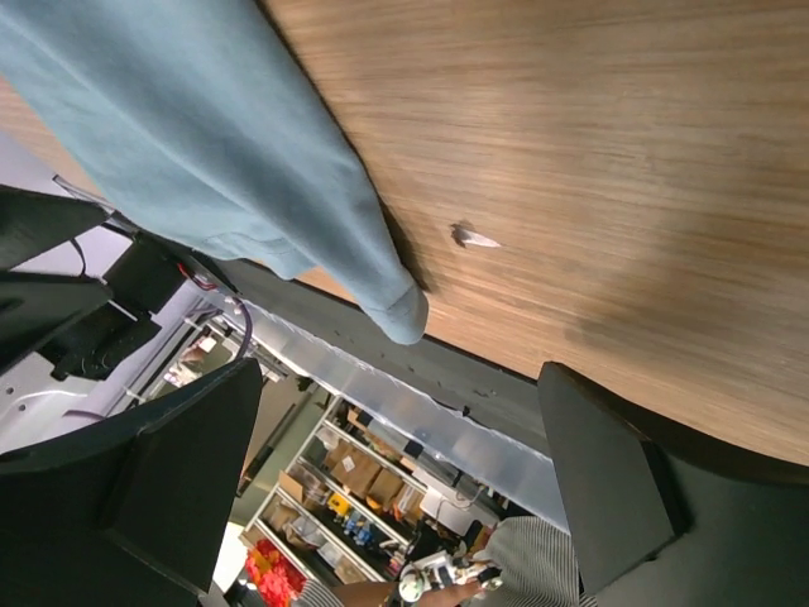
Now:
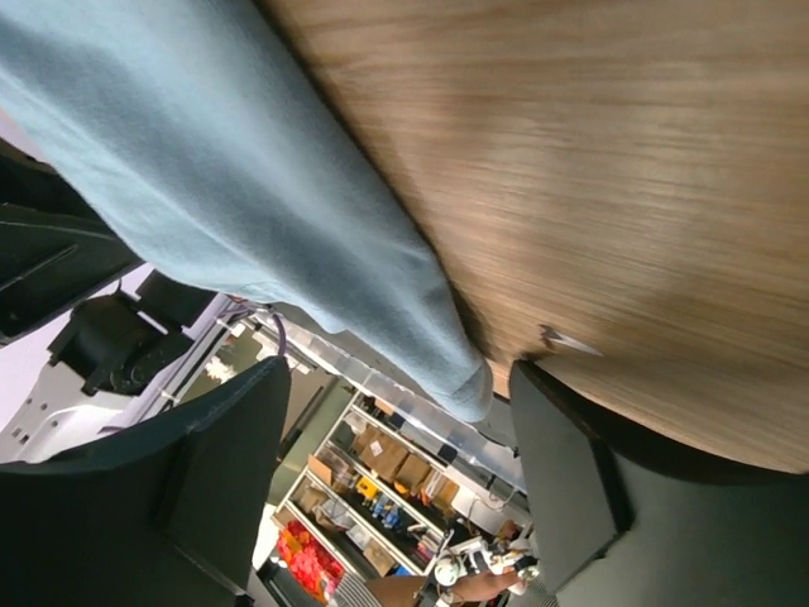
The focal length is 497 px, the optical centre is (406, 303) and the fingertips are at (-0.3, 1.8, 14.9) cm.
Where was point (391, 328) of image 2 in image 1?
[330, 242]
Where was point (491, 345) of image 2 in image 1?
[423, 271]
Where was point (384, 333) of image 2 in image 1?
[324, 247]
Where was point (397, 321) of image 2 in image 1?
[335, 237]
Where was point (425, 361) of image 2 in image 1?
[360, 274]
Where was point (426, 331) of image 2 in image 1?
[361, 245]
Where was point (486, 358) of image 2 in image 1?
[421, 287]
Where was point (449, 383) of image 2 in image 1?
[383, 297]
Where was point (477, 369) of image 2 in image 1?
[409, 288]
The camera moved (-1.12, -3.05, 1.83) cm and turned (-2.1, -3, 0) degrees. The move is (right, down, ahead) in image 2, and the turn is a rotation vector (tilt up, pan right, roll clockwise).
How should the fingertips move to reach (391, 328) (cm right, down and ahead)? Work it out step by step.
Same point in image 1: (330, 242)
Lens distortion: small
Corrected for the turn = (330, 242) rotated by (2.1, 3, 0) degrees = (356, 224)
Shift in y = 224 − 328 = -104 px
Pixels from centre = 224 − 303 = -79 px
Depth = (focal length × move down − pixels from centre × move ahead) ÷ shift = (497 × (-3.05) − (-79) × 1.83) ÷ (-104) = (-1515.85 − (-144.57)) ÷ (-104) = -1371.28 ÷ (-104) = 13.2 cm
Right of the camera = (x − centre x) × depth ÷ focal length = (391 − 406) × 13.2 ÷ 497 = -0.4 cm
Down from the camera = (y − centre y) × depth ÷ focal length = (328 − 303) × 13.2 ÷ 497 = 0.7 cm
From the fingertips = (right, down, depth) − fingertips = (-0.4, 0.7, 13.2) − (-0.3, 1.8, 14.9) = (-0.1, -1.1, -1.7) cm
Between the fingers? no
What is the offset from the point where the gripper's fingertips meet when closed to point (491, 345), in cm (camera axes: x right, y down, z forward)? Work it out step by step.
Same point in image 1: (423, 271)
Lens distortion: small
Corrected for the turn = (423, 271) rotated by (2.1, 3, 0) degrees = (449, 253)
Shift in y = 253 − 345 = -92 px
Pixels from centre = 253 − 303 = -50 px
Depth = (focal length × move down − pixels from centre × move ahead) ÷ shift = (497 × (-3.05) − (-50) × 1.83) ÷ (-92) = (-1515.85 − (-91.5)) ÷ (-92) = -1424.35 ÷ (-92) = 15.5 cm
Right of the camera = (x − centre x) × depth ÷ focal length = (491 − 406) × 15.5 ÷ 497 = 2.7 cm
Down from the camera = (y − centre y) × depth ÷ focal length = (345 − 303) × 15.5 ÷ 497 = 1.3 cm
From the fingertips = (right, down, depth) − fingertips = (2.7, 1.3, 15.5) − (-0.3, 1.8, 14.9) = (3.0, -0.5, 0.6) cm
Between the fingers? maybe
